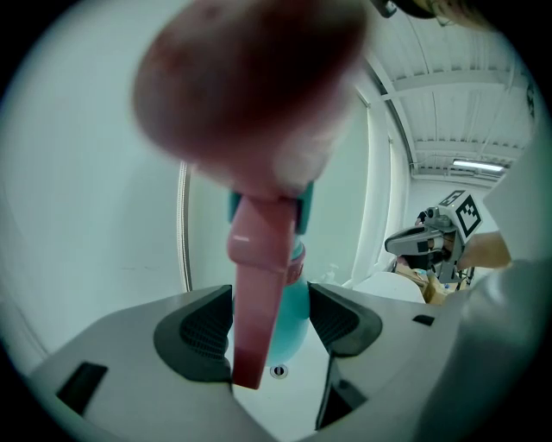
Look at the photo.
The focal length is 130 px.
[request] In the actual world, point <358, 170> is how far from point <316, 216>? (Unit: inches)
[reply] 27.3 inches.
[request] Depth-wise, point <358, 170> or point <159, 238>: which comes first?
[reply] Point <159, 238>.
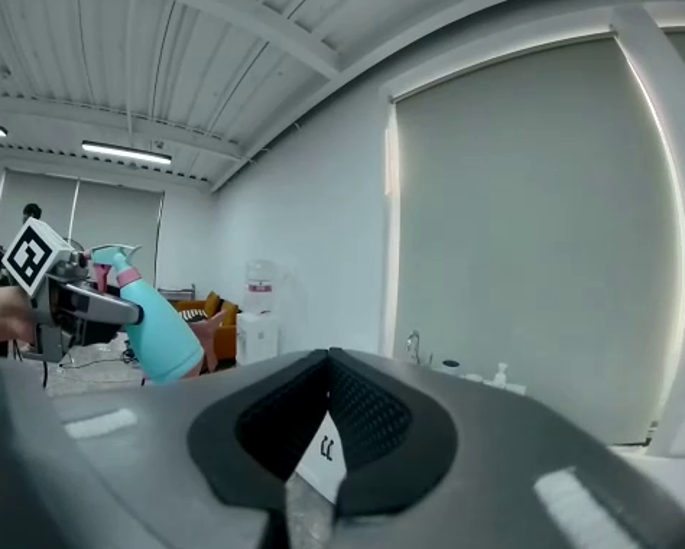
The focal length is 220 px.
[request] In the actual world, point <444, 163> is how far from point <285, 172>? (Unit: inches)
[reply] 60.5 inches.
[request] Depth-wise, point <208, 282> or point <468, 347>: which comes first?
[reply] Point <468, 347>.
